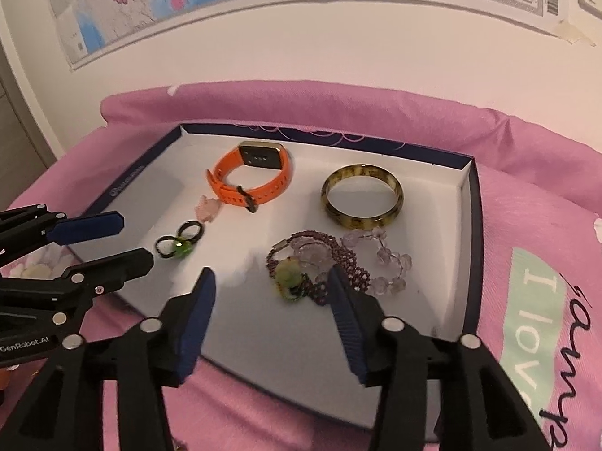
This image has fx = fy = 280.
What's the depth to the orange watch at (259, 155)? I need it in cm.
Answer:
about 23.8 centimetres
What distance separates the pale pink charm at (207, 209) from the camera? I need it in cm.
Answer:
about 21.8 centimetres
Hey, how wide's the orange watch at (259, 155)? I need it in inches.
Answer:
about 2.7 inches
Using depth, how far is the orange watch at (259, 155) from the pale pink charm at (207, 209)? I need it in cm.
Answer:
about 6.6 centimetres
